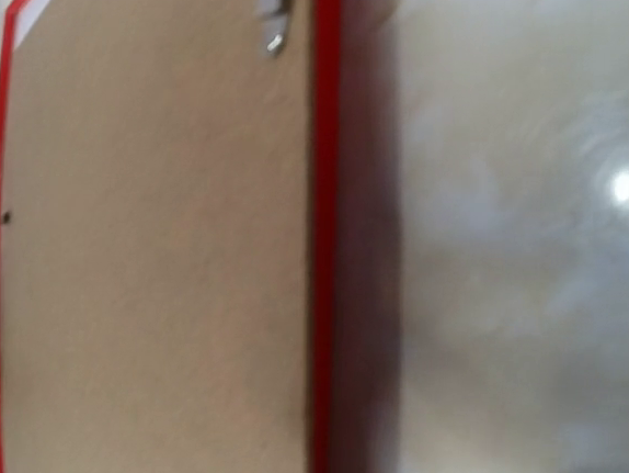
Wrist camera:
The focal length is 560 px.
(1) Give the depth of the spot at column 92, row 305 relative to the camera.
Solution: about 20.9 centimeters
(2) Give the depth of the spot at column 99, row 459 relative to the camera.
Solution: about 20.6 centimeters
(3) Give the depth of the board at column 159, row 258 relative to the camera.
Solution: about 16.5 centimeters
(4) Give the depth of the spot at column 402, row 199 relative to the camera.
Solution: about 12.0 centimeters
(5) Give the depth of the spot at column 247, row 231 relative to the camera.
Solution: about 13.5 centimeters
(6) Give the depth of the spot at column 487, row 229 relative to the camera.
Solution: about 10.4 centimeters
